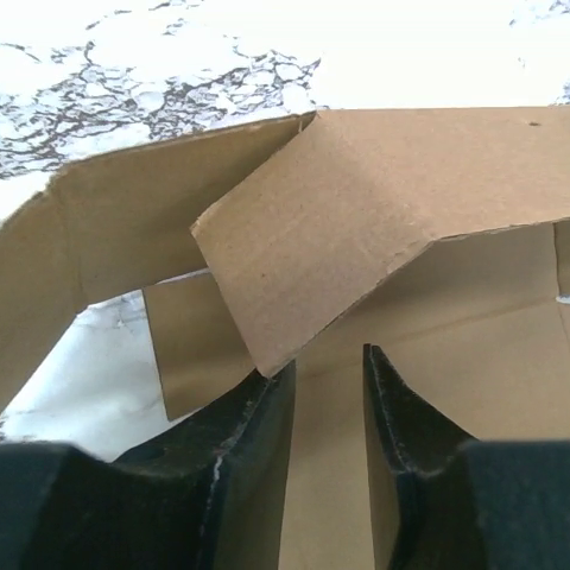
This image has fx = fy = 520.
Query: How big is the gap between the gripper tips and the box seen at x=398, y=228? A rough figure will do.
Result: approx. 66 mm
